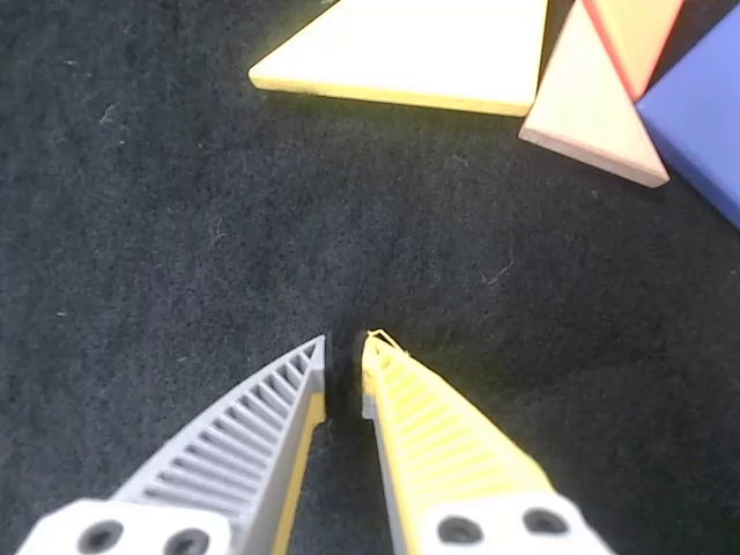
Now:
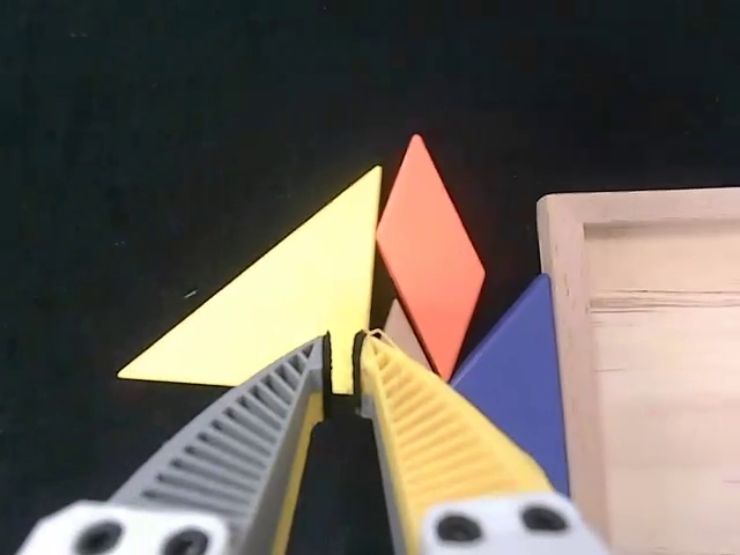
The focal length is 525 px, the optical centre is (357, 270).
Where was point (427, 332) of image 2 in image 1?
[620, 33]
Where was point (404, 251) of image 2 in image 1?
out of view
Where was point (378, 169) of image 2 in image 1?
out of view
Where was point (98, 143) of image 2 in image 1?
out of view
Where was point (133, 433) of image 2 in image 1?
[262, 143]
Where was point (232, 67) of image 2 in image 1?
out of view
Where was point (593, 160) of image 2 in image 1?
out of view
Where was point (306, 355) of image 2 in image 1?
on the gripper
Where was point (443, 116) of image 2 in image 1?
out of view
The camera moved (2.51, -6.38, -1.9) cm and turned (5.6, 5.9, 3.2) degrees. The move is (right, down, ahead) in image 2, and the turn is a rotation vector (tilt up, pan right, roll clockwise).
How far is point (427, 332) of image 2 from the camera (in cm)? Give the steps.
Match in image 1: (620, 33)
Lens distortion: small
With the camera's turn undone = (620, 33) rotated by (-5.6, -5.9, -3.2) degrees = (536, 89)
Shift in y = 89 - 332 = -243 px
Pixels from centre = 89 - 270 = -181 px
Depth = (focal length · move down - pixels from centre · move ahead) / shift = (525 · (-6.38) - (-181) · (-1.9)) / (-243) = (-3349.5 - 343.9) / (-243) = -3693.4 / (-243) = 15.2 cm
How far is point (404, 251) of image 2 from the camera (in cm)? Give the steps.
Match in image 1: out of view, so can't triangulate
Depth by eye ≈ 15.7 cm
